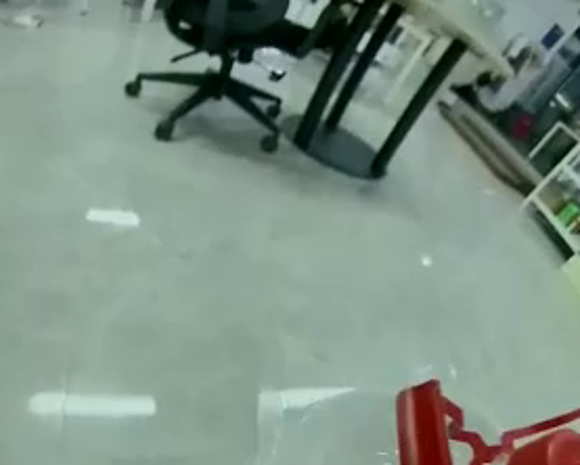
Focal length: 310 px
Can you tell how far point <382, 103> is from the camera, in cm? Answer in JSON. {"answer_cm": 300.2}
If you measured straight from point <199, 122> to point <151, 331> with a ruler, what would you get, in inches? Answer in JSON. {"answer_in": 38.8}
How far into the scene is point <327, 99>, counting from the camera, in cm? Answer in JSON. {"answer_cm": 142.7}
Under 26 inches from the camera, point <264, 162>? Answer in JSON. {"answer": false}
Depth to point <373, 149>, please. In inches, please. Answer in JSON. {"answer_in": 74.4}
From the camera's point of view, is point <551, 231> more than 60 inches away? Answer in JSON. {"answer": true}
